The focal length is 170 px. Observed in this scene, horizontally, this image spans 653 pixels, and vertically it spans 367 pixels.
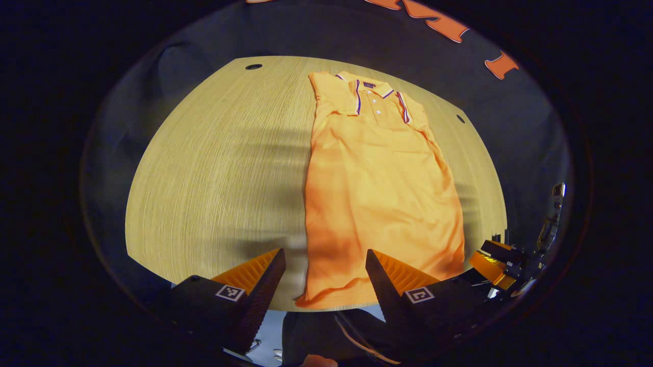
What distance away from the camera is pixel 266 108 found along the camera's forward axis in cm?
28.0

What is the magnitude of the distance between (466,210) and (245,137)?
0.504 metres

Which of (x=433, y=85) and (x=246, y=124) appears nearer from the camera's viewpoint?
(x=246, y=124)

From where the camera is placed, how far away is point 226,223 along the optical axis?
0.191 m

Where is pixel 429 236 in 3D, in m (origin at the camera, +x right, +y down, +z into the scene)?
(0.179, 0.096, 0.230)

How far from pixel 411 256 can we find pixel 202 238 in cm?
31.9

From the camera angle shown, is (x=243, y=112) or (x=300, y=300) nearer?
(x=300, y=300)

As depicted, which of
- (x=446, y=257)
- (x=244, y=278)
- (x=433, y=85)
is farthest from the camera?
(x=433, y=85)

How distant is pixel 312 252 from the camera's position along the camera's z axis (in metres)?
0.197

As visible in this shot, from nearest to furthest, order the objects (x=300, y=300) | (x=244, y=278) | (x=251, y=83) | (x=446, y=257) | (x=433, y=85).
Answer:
1. (x=244, y=278)
2. (x=300, y=300)
3. (x=446, y=257)
4. (x=251, y=83)
5. (x=433, y=85)

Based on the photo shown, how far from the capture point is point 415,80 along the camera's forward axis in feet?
1.572

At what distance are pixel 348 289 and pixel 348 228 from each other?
0.099 m

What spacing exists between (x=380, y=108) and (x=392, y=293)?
0.408 m

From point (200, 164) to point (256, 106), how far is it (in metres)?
0.176

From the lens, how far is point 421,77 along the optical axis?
1.455 feet

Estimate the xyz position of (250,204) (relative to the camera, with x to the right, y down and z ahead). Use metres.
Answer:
(-0.106, 0.027, 0.209)

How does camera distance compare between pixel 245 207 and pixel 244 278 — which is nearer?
pixel 244 278

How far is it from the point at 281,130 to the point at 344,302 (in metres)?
0.324

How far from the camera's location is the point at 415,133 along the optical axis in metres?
0.330

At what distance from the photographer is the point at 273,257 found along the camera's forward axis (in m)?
0.127

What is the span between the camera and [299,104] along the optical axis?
30.1 cm

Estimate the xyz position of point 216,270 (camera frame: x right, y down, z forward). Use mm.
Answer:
(-155, 133, 161)

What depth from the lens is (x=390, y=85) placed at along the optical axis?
0.435 m
